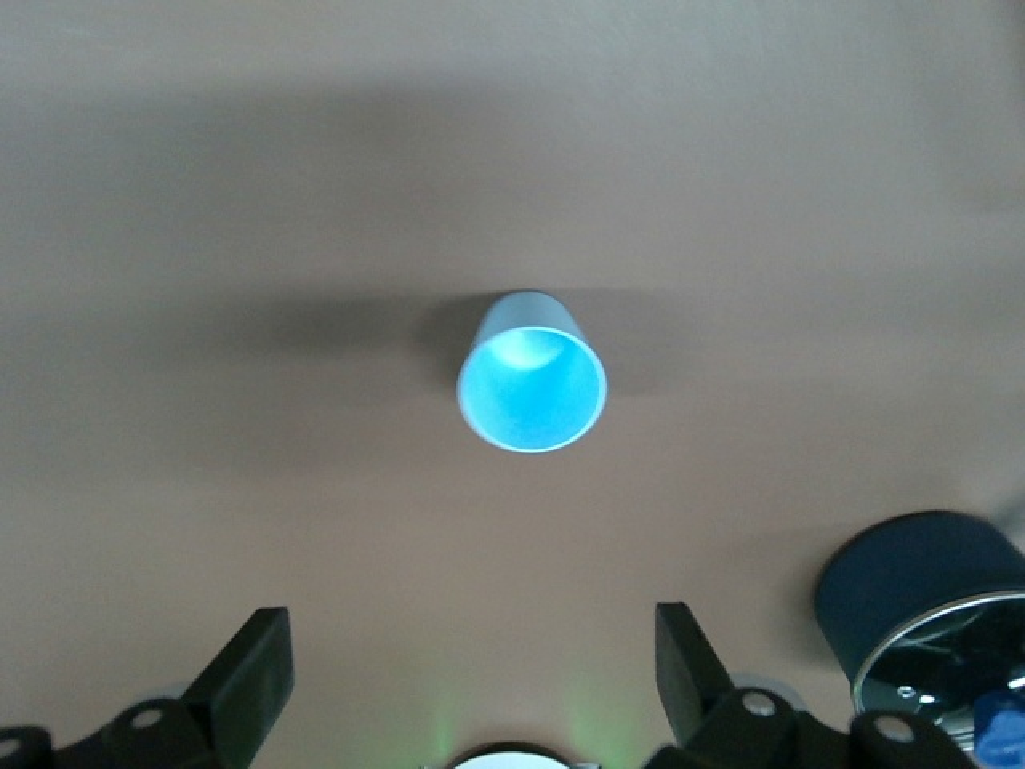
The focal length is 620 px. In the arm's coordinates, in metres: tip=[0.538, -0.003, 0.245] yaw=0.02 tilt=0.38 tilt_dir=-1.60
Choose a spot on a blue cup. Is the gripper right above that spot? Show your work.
Blue cup: pixel (532, 388)
Going straight down, the gripper lands at: (497, 328)
Offset right in the picture ~ 0.020 m
Offset up in the picture ~ -0.059 m
Picture right, in the arm's axes = (cos(yaw), sin(yaw)) = (cos(0.02), sin(0.02)) = (1.000, 0.020)
Picture up, in the arm's axes = (-sin(yaw), cos(yaw)) = (-0.020, 1.000)
Move = offset right * picture right + offset up * picture up = 0.020 * (1.000, 0.020) + (-0.059) * (-0.020, 1.000) = (0.021, -0.059) m
New position = tip + move = (0.538, -0.003) + (0.021, -0.059) = (0.559, -0.062) m
Length of the move = sqrt(0.021**2 + (-0.059)**2) = 0.063 m
Lined up (within 0.02 m)? 0.063 >= 0.02, so no
